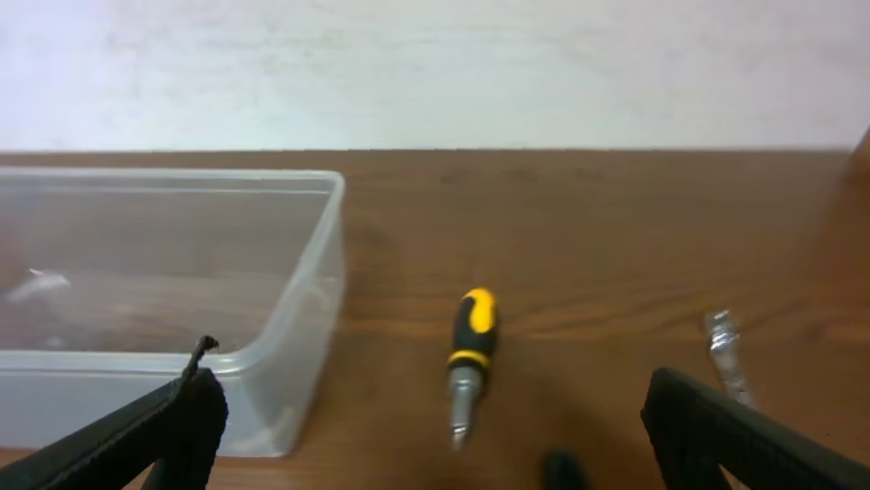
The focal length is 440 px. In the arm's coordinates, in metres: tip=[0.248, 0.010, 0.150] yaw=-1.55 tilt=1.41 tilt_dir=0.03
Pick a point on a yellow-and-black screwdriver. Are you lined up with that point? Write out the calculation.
Yellow-and-black screwdriver: pixel (468, 346)
Going straight down, the gripper lands: below the picture
Offset right in the picture ≈ 0.014 m
Offset up in the picture ≈ 0.144 m
Picture right, in the arm's axes = (cos(yaw), sin(yaw)) = (cos(-1.55), sin(-1.55)) = (0.021, -1.000)
Picture up, in the arm's axes = (-sin(yaw), cos(yaw)) = (1.000, 0.021)
Move = offset right × picture right + offset up × picture up = 0.014 × (0.021, -1.000) + 0.144 × (1.000, 0.021) = (0.144, -0.011) m
New position = tip + move = (0.248, 0.010) + (0.144, -0.011) = (0.392, -0.001) m
Length of the move = √(0.144² + (-0.011)²) = 0.144 m
Lined up (within 0.02 m)? 0.144 ≥ 0.02, so no
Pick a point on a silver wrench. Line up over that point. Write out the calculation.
Silver wrench: pixel (725, 350)
Going straight down, the gripper lands: below the picture
Offset right in the picture ≈ 0.199 m
Offset up in the picture ≈ 0.162 m
Picture right, in the arm's axes = (cos(yaw), sin(yaw)) = (cos(-1.55), sin(-1.55)) = (0.021, -1.000)
Picture up, in the arm's axes = (-sin(yaw), cos(yaw)) = (1.000, 0.021)
Move = offset right × picture right + offset up × picture up = 0.199 × (0.021, -1.000) + 0.162 × (1.000, 0.021) = (0.166, -0.196) m
New position = tip + move = (0.248, 0.010) + (0.166, -0.196) = (0.414, -0.186) m
Length of the move = √(0.166² + (-0.196)²) = 0.257 m
Lined up to begin with (within 0.02 m)? 0.257 ≥ 0.02, so no
